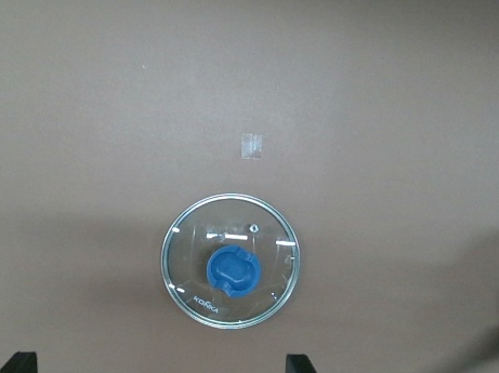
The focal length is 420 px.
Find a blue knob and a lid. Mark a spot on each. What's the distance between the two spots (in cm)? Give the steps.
Blue knob: at (233, 271), depth ~ 47.2 cm
Lid: at (231, 250), depth ~ 47.3 cm
Gap in the image plane ~ 2.4 cm
Depth gap = 47.3 - 47.2 = 0.1 cm
Total distance = sqrt(gap in the image plane**2 + depth gap**2) = sqrt(2.4**2 + 0.1**2) = 2.4 cm
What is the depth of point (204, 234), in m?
0.520
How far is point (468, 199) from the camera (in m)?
0.517
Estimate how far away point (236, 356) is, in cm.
54.0
